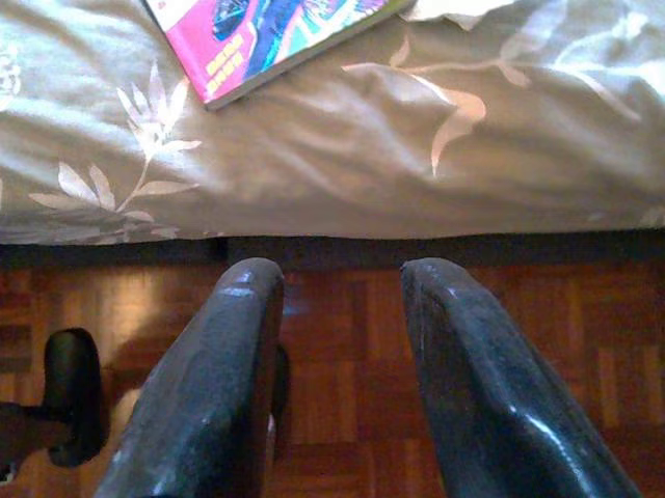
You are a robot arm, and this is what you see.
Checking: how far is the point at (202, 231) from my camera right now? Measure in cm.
34 centimeters.
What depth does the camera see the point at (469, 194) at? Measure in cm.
29 centimeters.
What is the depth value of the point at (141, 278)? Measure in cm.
68 centimeters.
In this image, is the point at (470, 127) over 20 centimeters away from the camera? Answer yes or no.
Yes.
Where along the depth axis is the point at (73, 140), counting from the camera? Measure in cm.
26 centimeters.
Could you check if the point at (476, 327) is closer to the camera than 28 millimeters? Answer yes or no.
No.
